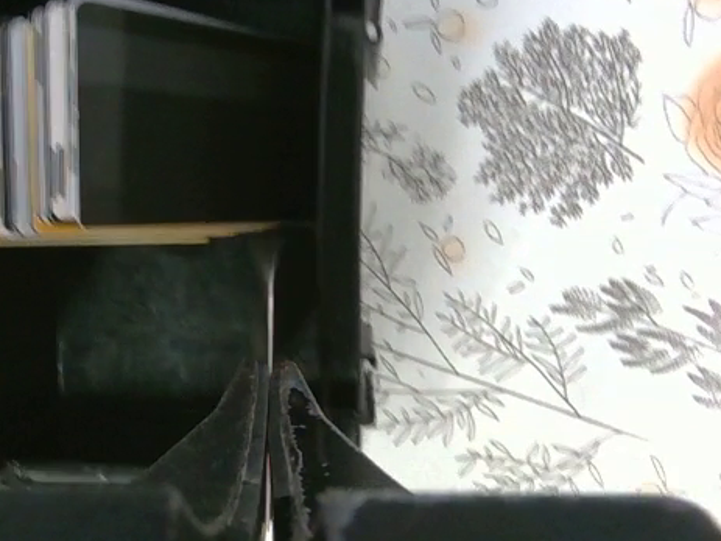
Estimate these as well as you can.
Question: Can you tell how far the surface at (408, 259) is from the camera (inches)?
Answer: Estimated at 9.2 inches.

Question: Can you tell how far the surface at (240, 164) is from the camera (inches)?
Answer: Estimated at 7.4 inches.

Question: Can you tell how far the surface at (73, 423) is from the camera (inches)?
Answer: Estimated at 9.0 inches.

Question: Can you tell how far the surface at (72, 424) is from the camera (inches)?
Answer: Estimated at 8.9 inches.

Question: Can you tell how far the surface at (52, 208) is from the camera (inches)?
Answer: Estimated at 6.1 inches.

